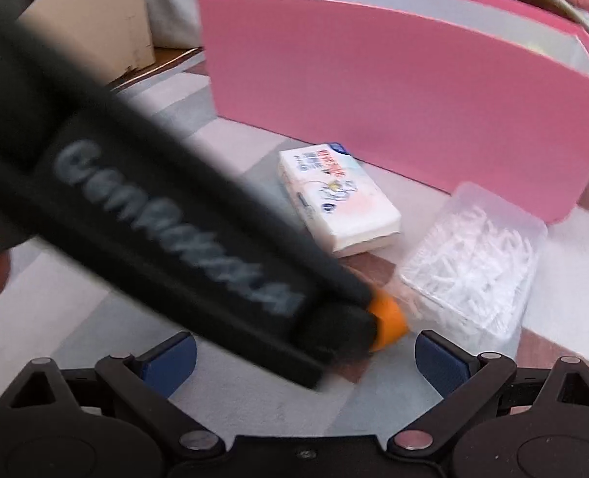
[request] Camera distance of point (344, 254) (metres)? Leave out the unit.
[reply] 0.181
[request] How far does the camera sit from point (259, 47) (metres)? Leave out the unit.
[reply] 0.222
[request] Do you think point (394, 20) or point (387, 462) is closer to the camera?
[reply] point (387, 462)
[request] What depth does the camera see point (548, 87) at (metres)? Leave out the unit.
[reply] 0.137
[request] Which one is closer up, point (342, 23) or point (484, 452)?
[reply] point (484, 452)
